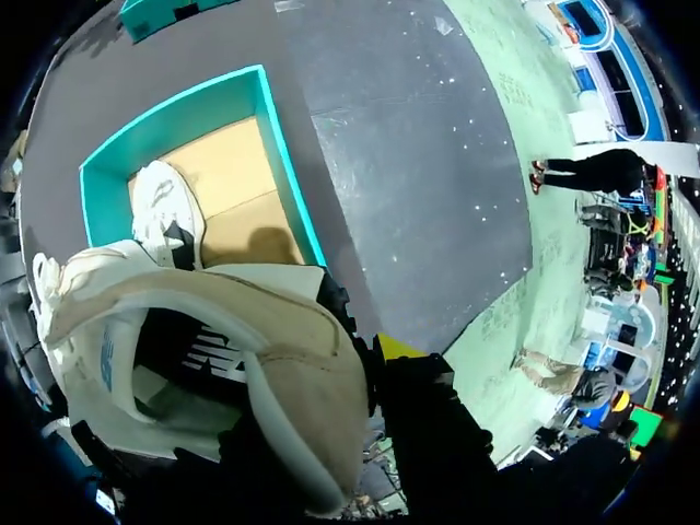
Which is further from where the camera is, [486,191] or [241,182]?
[486,191]

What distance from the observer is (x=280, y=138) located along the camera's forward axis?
0.737 feet

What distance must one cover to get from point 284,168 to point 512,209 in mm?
2080

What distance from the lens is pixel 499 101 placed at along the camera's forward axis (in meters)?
1.556

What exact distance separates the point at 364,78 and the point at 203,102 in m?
1.286

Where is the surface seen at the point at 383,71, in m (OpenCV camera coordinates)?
(0.182, -1.161, 1.158)

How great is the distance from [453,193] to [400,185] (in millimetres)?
417

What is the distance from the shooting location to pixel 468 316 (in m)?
1.610

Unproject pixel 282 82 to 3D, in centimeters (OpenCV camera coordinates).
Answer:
(-13.5, -31.5, 33.3)

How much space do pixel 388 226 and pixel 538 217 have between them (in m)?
1.889

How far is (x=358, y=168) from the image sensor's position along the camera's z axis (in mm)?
1188

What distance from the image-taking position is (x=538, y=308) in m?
2.104

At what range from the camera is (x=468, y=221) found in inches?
58.91

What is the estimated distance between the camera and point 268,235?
0.357 meters

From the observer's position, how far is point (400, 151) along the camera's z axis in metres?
1.260

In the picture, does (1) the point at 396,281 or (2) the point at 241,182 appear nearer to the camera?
(2) the point at 241,182

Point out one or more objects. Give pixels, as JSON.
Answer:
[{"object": "shoe", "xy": [291, 343]}]

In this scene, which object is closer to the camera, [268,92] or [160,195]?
[268,92]
